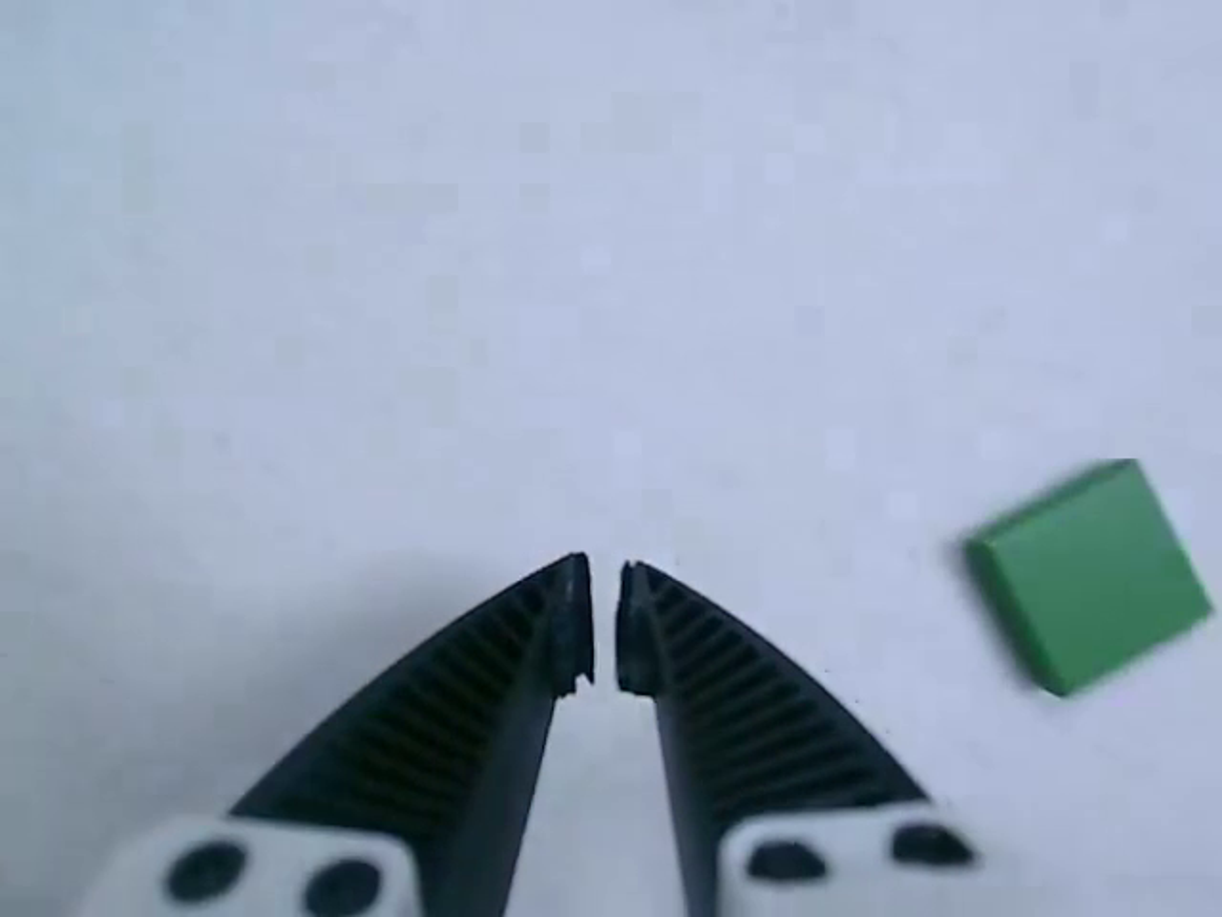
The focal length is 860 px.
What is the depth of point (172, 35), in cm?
17.1
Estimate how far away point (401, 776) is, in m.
0.087
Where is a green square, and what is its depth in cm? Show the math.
Location: (1089, 575)
Edge pixels: (997, 626), (1173, 530)
Span in the image = sqrt((1173 - 997)^2 + (626 - 530)^2) = 200 px
True span: about 4.2 cm
Depth = focal length * true span / span in the image = 860 * 4.2 / 200 = 18.1 cm
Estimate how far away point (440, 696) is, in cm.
10.0
